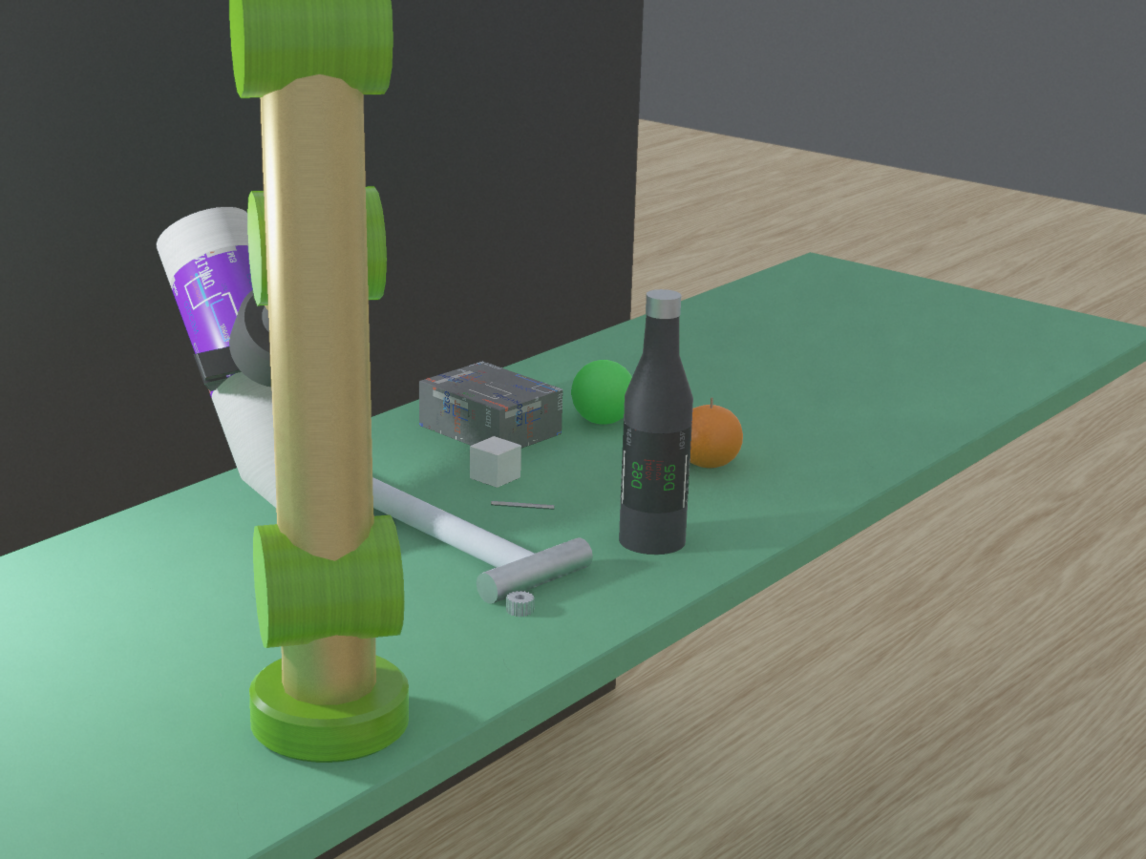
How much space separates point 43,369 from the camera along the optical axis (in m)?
2.066

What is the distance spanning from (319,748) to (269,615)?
0.107 meters

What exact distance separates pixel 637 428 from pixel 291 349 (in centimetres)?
45.3

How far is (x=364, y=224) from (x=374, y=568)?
0.238 metres

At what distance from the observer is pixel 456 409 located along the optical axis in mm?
1967

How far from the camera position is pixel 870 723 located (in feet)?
10.010

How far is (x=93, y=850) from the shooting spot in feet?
4.192

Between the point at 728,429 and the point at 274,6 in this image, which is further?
the point at 728,429

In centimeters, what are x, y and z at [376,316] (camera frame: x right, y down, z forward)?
(-24.6, -14.2, 246.3)

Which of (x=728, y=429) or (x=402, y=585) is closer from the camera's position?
(x=402, y=585)

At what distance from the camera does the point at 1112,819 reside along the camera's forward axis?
281.3 centimetres

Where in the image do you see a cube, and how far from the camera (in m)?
[495,461], 1.857 m

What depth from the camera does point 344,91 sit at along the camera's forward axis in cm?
127.9

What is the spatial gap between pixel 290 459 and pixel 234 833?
0.253 metres

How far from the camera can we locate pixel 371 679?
55.59 inches

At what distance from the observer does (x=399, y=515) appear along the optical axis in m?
1.771

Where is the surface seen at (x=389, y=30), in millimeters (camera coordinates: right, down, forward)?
(-118, -257, 1262)

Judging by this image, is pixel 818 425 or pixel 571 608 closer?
pixel 571 608
